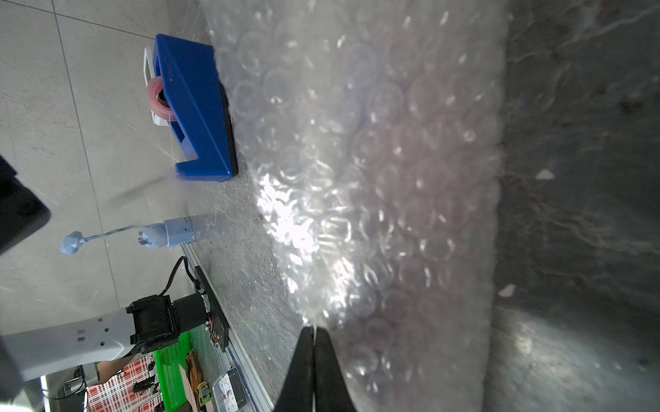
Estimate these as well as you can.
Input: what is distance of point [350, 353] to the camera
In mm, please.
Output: 90 mm
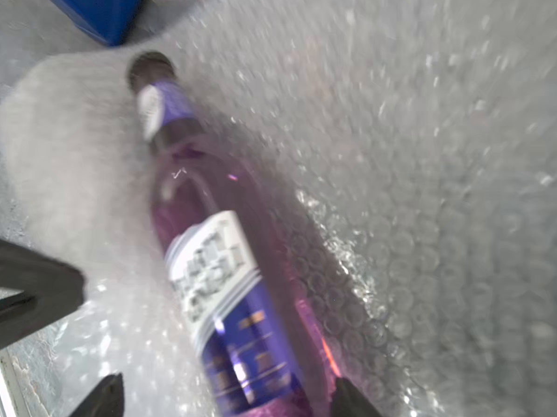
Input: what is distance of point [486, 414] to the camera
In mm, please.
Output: 138 mm
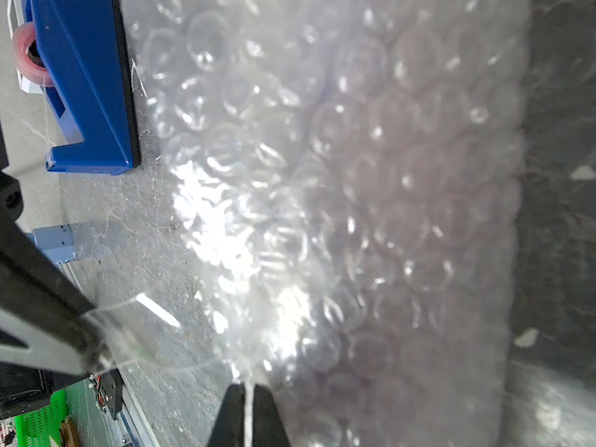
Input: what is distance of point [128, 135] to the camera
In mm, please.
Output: 268 mm
